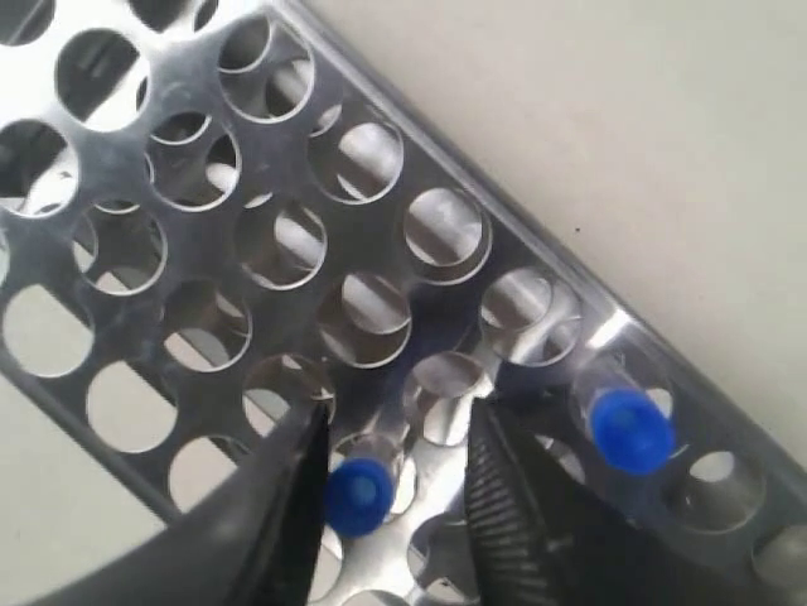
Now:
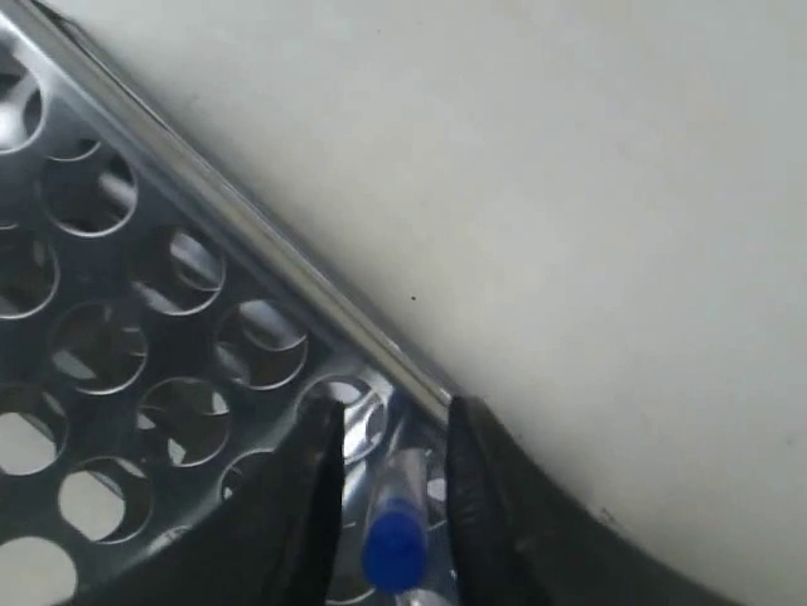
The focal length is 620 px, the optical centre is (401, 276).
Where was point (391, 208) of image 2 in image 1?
[555, 126]
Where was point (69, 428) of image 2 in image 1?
[252, 325]
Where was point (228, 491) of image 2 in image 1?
[410, 396]
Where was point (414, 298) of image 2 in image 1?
[578, 229]
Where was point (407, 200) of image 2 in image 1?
[573, 115]
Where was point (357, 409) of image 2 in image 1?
[549, 307]
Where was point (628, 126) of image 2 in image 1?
out of view
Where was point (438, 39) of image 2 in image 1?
out of view
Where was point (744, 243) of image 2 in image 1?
out of view
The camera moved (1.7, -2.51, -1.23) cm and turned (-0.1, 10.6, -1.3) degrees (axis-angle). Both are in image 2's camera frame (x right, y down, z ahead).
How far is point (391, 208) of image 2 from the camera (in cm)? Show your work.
Match in image 1: (555, 126)
Lens distortion: small
Corrected for the turn = (555, 126) rotated by (0.1, -10.6, 1.3) degrees = (441, 131)
Disparity in y = 131 − 208 = -77 px
Pixels from centre = 131 − 276 = -145 px
Depth = (focal length × move down − pixels from centre × move ahead) / disparity = (620 × (-2.51) − (-145) × (-1.23)) / (-77) = (-1556.2 − 178.35) / (-77) = -1734.55 / (-77) = 22.5 cm
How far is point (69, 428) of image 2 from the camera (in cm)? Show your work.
Match in image 1: (252, 325)
Lens distortion: small
Corrected for the turn = (252, 325) rotated by (0.1, -10.6, 1.3) degrees = (122, 322)
Disparity in y = 322 − 428 = -106 px
Pixels from centre = 322 − 276 = 46 px
Depth = (focal length × move down − pixels from centre × move ahead) / disparity = (620 × (-2.51) − 46 × (-1.23)) / (-106) = (-1556.2 − (-56.58)) / (-106) = -1499.62 / (-106) = 14.1 cm
